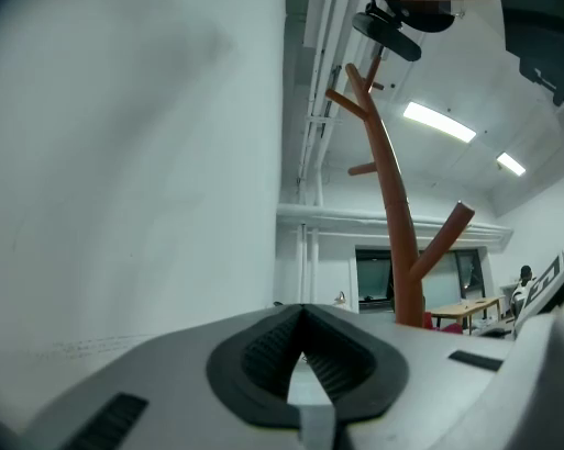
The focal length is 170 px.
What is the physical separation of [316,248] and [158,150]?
1948mm

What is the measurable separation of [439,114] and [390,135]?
81.8cm

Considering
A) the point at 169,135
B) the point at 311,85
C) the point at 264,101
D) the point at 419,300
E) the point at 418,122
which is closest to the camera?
the point at 419,300

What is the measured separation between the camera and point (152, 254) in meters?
0.169

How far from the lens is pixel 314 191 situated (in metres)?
2.188

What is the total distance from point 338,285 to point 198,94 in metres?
2.185

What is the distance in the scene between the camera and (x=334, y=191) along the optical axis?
2274 millimetres

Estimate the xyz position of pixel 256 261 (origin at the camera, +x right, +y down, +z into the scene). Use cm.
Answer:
(-14.1, 20.3, 90.5)

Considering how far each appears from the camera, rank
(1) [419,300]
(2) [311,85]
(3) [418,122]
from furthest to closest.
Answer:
1. (3) [418,122]
2. (2) [311,85]
3. (1) [419,300]

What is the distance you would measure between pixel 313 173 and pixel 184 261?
2185 millimetres

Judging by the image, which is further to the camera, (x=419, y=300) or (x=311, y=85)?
(x=311, y=85)

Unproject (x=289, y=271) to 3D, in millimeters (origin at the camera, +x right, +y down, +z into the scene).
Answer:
(89, 577, 1999)

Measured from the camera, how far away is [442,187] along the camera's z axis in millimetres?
2405

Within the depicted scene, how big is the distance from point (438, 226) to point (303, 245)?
76.59 inches

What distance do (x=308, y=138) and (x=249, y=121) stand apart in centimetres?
137.9

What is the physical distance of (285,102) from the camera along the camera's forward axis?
166.0 cm

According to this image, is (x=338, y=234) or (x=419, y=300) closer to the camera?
(x=419, y=300)

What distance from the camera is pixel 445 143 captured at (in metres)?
1.710

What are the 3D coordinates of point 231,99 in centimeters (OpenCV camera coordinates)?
(-11.4, -27.0, 30.7)

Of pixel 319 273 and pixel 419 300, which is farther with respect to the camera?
pixel 319 273

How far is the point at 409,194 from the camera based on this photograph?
2.292 metres

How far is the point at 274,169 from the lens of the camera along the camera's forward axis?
4.539 ft

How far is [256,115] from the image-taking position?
55.5 centimetres
